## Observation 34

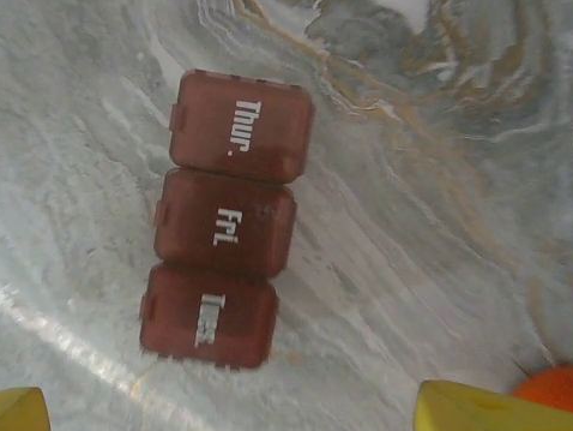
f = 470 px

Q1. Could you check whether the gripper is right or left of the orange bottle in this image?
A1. Left

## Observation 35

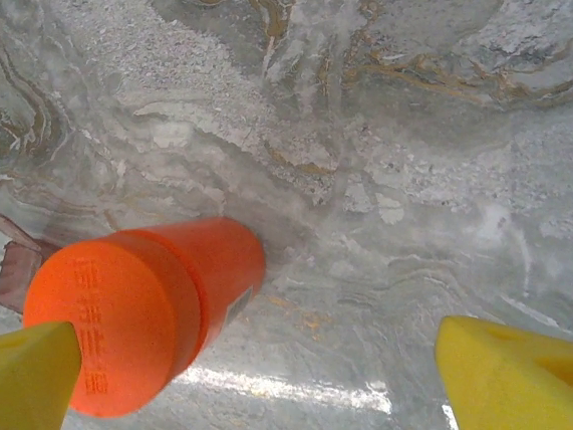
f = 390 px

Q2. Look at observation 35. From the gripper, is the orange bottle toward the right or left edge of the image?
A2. Left

